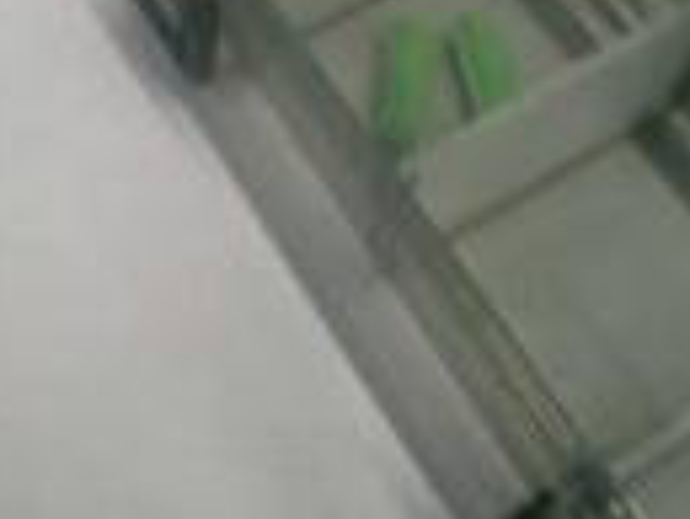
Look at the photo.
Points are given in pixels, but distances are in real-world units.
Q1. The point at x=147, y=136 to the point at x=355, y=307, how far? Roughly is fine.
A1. 2 inches

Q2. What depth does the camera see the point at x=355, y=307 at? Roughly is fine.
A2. 8 inches

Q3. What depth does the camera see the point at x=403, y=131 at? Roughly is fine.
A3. 8 inches

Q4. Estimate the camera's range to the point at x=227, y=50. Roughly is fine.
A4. 8 inches

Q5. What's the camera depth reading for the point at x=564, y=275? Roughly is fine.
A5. 8 inches

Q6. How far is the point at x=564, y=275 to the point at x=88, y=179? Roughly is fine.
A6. 3 inches

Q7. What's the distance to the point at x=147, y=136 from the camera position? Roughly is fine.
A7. 8 inches

